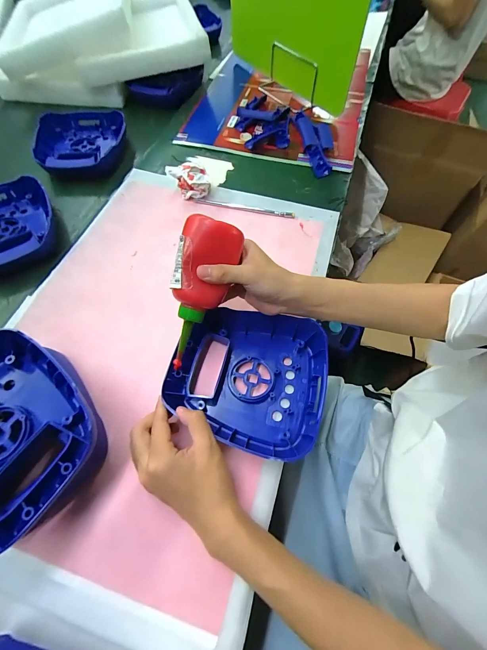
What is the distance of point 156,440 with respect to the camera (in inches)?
10.99

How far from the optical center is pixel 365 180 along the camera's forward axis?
3.130 feet

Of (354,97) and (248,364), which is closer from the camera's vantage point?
(248,364)

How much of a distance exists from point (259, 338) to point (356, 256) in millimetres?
862

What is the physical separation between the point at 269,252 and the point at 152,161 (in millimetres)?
316

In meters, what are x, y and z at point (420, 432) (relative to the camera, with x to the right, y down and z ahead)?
(0.227, 0.137, 0.375)

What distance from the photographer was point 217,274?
31.4 cm

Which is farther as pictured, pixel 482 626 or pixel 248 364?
pixel 248 364

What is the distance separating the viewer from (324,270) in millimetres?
457

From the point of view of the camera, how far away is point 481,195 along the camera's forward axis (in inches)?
40.46

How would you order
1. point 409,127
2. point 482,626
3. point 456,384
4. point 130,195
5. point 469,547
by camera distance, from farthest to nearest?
point 409,127, point 130,195, point 456,384, point 469,547, point 482,626

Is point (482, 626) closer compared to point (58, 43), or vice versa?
point (482, 626)

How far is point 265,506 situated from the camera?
30.4cm

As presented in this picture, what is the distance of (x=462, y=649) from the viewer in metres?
0.264

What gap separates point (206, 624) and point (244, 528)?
0.095 meters

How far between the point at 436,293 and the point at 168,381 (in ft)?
1.129

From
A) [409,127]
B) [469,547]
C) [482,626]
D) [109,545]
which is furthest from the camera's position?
[409,127]

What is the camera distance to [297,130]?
0.631 metres

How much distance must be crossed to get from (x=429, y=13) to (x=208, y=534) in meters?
1.621

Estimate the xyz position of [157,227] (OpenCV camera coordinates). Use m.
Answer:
(-0.146, -0.165, 0.500)

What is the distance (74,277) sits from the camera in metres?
0.430

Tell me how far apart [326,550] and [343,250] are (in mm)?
881

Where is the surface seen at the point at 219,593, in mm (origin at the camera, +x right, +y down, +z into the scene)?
(-22, 249, 272)
